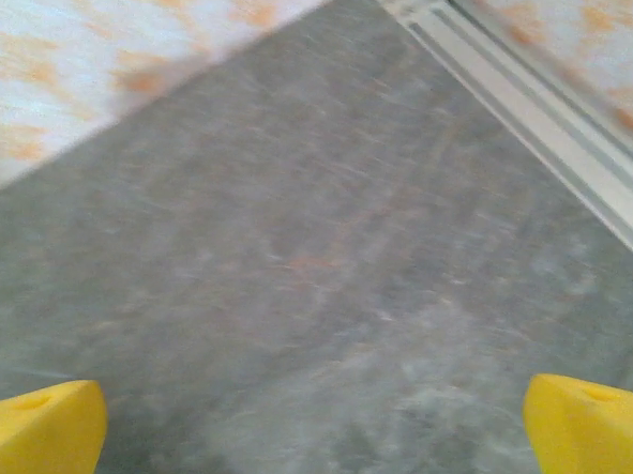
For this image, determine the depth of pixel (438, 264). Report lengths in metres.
0.312 m, roughly.

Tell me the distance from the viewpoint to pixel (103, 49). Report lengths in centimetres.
Depth: 39.0 cm.

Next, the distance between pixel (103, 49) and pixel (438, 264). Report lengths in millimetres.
Estimated: 361 mm.

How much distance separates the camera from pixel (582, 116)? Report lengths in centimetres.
34.8 cm, roughly.

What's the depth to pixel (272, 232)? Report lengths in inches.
Maybe 13.8 in.

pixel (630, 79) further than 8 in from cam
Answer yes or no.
Yes

